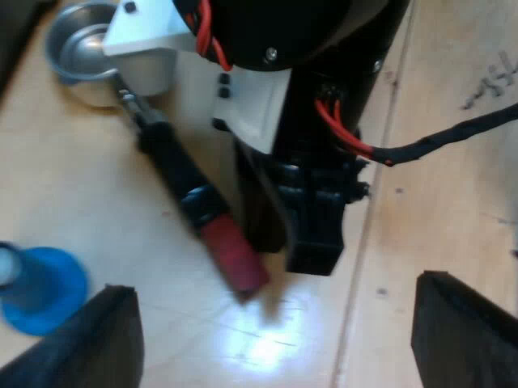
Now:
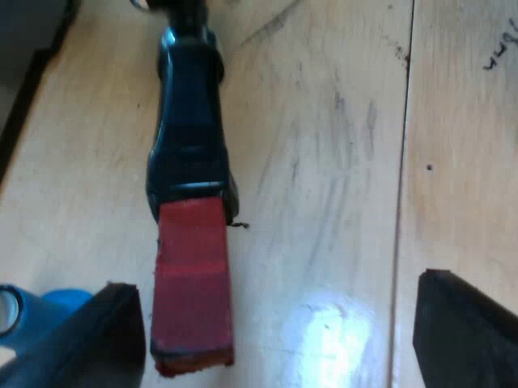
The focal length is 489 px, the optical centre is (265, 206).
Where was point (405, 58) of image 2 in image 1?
[393, 84]
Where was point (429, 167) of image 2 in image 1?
[399, 190]
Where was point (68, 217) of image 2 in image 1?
[54, 177]
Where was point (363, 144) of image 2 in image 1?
hidden
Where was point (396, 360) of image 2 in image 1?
[344, 356]
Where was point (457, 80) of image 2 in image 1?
[436, 113]
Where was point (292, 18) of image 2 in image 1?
hidden
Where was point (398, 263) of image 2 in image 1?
[359, 271]
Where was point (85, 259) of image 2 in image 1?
[67, 221]
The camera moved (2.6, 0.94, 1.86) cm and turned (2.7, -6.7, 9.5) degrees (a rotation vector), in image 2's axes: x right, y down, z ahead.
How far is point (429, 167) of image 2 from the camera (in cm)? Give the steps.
Same point in image 1: (399, 190)
Lens distortion: small
Corrected for the turn = (399, 190) rotated by (-2.7, 6.7, -9.5) degrees = (459, 185)
Parallax in x = 459 - 429 = 30 px
Pixels from centre = 459 - 265 = 194 px
Depth = (focal length × move right - pixels from centre × move ahead) / parallax = (489 × 2.6 - 194 × 1.86) / 30 = (1271.4 - 360.84) / 30 = 910.56 / 30 = 30.4 cm
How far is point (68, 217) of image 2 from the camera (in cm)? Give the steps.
Same point in image 1: (54, 177)
Lens distortion: small
Corrected for the turn = (54, 177) rotated by (-2.7, 6.7, -9.5) degrees = (119, 230)
Parallax in x = 119 - 68 = 51 px
Pixels from centre = 119 - 265 = -146 px
Depth = (focal length × move right - pixels from centre × move ahead) / parallax = (489 × 2.6 - (-146) × 1.86) / 51 = (1271.4 - (-271.56)) / 51 = 1542.96 / 51 = 30.3 cm
